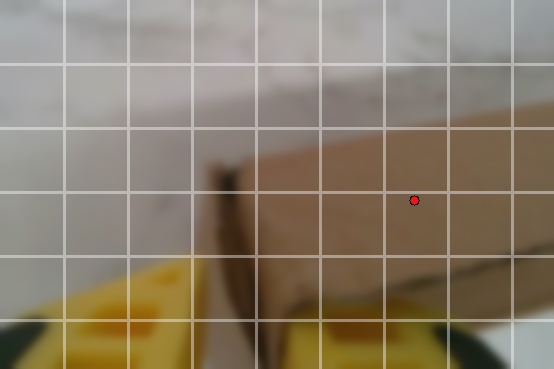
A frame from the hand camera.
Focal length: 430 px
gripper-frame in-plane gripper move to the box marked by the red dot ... 0.035 m to the right, 0.020 m up
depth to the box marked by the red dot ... 0.087 m
